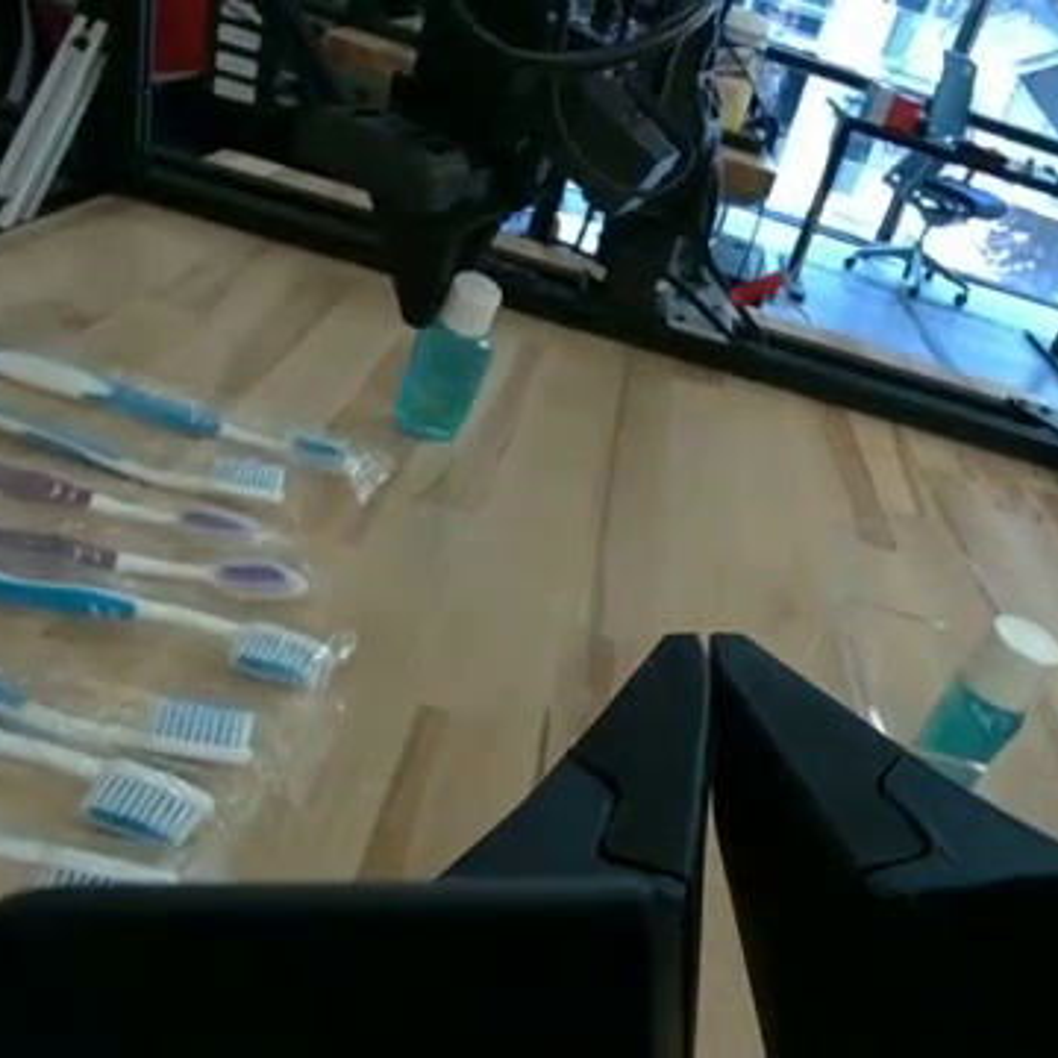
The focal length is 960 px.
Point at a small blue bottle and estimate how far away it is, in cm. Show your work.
Position in the image: (451, 354)
Opposite edges: (416, 346), (486, 368)
Span in the image = √((486 − 416)² + (368 − 346)²) = 73 px
Actual span ≈ 3.4 cm
Distance = focal length × actual span / span in the image = 960 × 3.4 / 73 = 44.7 cm
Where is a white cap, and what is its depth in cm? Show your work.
Position in the image: (1012, 662)
Opposite edges: (988, 701), (1036, 627)
Span in the image = √((1036 − 988)² + (701 − 627)²) = 88 px
Actual span ≈ 2.6 cm
Distance = focal length × actual span / span in the image = 960 × 2.6 / 88 = 28.4 cm
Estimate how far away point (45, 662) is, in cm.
29.3
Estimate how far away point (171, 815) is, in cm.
25.8
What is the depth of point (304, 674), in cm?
31.8
